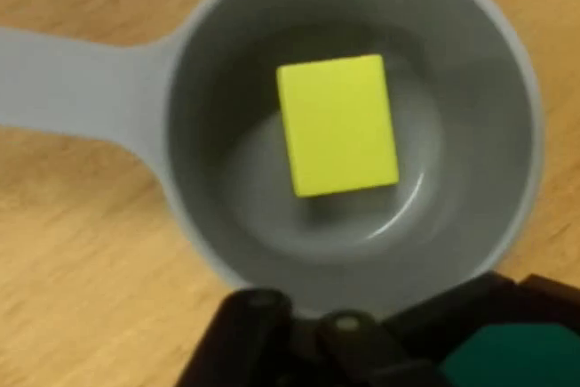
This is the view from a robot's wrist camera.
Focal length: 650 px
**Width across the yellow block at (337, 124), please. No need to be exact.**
1 inch

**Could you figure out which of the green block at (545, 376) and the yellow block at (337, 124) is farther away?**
The yellow block

